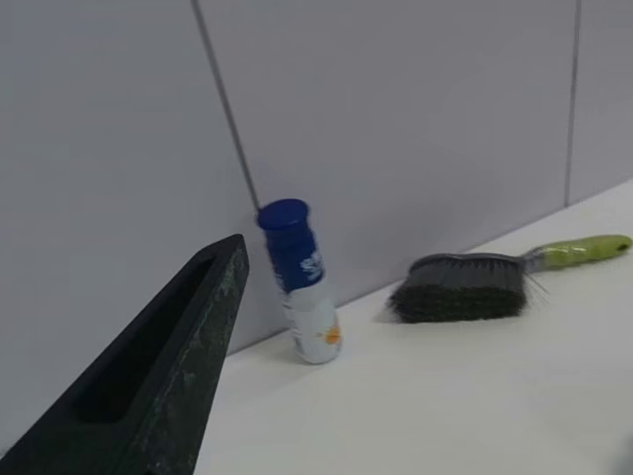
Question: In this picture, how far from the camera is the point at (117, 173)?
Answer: 51.7 cm

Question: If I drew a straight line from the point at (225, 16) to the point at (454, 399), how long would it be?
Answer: 39.2 cm

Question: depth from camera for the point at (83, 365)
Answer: 58.9 cm

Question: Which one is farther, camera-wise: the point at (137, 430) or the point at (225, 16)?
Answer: the point at (225, 16)

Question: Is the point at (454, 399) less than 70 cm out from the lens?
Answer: yes

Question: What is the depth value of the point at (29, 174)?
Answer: 49.3 cm

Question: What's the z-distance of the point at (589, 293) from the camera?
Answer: 59.8 cm

